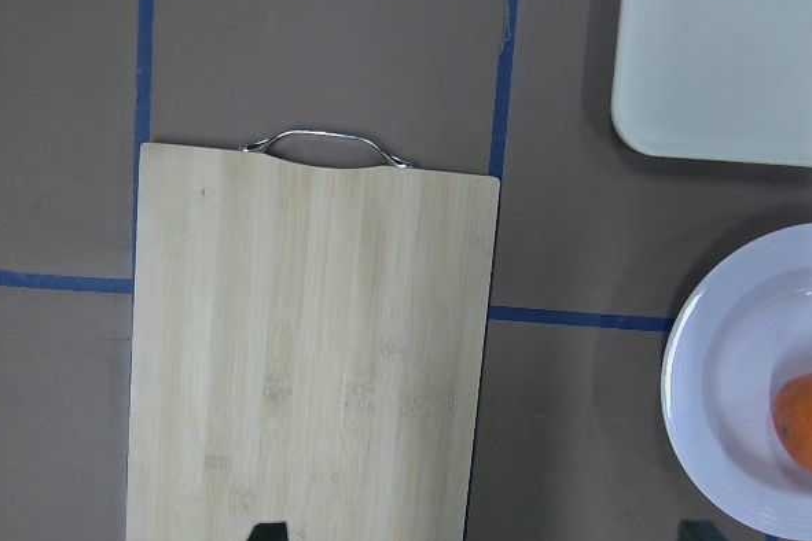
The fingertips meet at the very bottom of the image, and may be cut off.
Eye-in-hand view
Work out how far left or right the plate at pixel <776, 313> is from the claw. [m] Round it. Centering the tool tip on the plate at pixel <776, 313> calls for a sideways translation of 0.23 metres right.
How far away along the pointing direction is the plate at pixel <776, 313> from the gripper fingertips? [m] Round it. Only counting the approach direction, the plate at pixel <776, 313> is forward of the fingertip plane by 0.29 metres.
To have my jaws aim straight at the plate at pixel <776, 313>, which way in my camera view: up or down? For the fingers to point right at the plate at pixel <776, 313>, the wrist-cam view says move up.
